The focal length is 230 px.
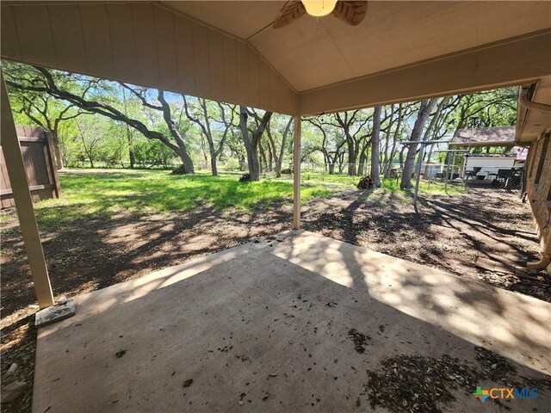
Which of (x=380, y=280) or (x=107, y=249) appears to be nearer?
(x=380, y=280)

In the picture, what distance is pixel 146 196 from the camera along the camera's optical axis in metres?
8.18

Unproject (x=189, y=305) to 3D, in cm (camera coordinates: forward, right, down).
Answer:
(231, -85, 97)

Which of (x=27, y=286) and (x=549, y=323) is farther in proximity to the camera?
(x=27, y=286)

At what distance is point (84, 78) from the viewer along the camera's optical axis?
1359cm

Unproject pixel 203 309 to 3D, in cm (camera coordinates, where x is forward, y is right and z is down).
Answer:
(225, -69, 99)

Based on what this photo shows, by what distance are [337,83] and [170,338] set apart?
3.61 metres

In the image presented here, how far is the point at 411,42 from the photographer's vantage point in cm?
237

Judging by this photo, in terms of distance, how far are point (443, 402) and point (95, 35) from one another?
3.62 metres

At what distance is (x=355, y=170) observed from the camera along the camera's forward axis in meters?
20.1

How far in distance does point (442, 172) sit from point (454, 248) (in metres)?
17.1

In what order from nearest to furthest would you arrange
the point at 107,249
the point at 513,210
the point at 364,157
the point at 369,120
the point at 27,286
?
the point at 27,286
the point at 107,249
the point at 513,210
the point at 369,120
the point at 364,157

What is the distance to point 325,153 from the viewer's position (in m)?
29.1

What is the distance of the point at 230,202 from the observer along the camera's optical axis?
743 cm

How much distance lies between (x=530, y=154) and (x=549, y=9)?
1056 cm

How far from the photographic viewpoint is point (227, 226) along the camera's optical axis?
203 inches

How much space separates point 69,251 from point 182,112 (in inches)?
913

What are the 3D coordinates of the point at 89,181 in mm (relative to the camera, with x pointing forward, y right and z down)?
(10758, -8514, -1126)

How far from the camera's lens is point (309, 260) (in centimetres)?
333

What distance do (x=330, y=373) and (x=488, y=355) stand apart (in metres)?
1.20

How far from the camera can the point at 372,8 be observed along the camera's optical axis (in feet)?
7.16

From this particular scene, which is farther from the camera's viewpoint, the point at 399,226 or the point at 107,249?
the point at 399,226

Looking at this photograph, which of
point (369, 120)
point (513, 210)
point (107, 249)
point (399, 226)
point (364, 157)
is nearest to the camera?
point (107, 249)
